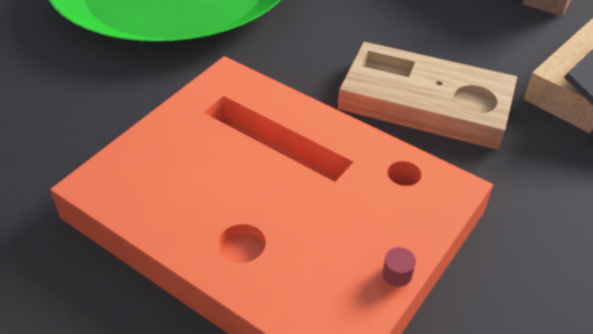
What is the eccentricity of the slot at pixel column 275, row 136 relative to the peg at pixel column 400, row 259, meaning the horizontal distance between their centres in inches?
4.4
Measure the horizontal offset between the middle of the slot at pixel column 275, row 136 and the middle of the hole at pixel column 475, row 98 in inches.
5.2
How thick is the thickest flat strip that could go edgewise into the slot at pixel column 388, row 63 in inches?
0.7
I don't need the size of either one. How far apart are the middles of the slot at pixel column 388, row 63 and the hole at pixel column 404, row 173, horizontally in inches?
4.2
